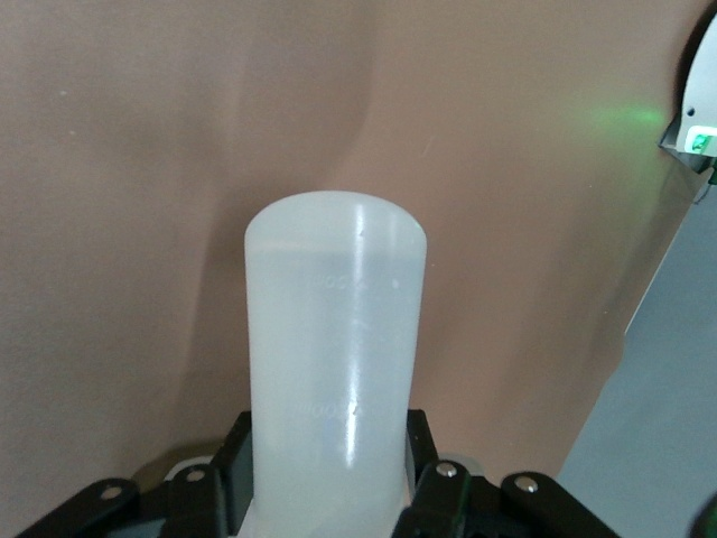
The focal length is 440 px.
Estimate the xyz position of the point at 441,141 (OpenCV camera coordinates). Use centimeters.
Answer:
(5.3, -8.5, 28.6)

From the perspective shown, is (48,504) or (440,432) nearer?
(48,504)

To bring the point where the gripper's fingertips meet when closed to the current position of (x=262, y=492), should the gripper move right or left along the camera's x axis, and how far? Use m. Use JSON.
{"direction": "left", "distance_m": 0.021}

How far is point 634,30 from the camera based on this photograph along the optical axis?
0.358 m

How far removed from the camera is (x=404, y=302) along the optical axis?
0.151 m

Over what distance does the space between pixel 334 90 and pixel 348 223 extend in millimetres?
117

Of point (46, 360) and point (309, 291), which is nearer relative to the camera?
point (309, 291)

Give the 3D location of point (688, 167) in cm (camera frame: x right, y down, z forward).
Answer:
(40.6, -12.8, 53.3)

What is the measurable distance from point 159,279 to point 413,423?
0.146m

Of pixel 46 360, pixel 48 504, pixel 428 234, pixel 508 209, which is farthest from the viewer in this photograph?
pixel 508 209

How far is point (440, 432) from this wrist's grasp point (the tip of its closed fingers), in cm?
31.1

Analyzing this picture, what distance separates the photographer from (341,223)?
5.61 inches

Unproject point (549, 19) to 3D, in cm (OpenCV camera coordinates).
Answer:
(13.0, -17.4, 29.8)

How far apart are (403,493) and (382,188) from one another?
179 mm

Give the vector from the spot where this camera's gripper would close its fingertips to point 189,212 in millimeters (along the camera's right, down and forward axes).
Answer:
(-73, -88, 47)

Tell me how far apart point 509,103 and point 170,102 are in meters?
0.228

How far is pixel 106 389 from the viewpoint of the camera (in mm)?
223

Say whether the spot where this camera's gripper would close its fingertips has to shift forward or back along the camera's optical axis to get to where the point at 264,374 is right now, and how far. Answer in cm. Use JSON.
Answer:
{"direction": "back", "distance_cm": 2.1}

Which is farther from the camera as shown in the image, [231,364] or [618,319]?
[618,319]

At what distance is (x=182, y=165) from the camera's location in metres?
0.200

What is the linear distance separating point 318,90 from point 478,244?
0.190 m

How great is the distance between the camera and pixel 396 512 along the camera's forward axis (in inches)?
5.58

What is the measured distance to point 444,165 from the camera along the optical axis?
295 millimetres

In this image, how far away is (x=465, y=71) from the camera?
0.896 feet

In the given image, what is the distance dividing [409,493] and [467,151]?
0.758 ft

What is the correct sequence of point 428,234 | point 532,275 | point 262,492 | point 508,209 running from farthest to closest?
1. point 532,275
2. point 508,209
3. point 428,234
4. point 262,492

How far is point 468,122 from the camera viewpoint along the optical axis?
0.959 feet
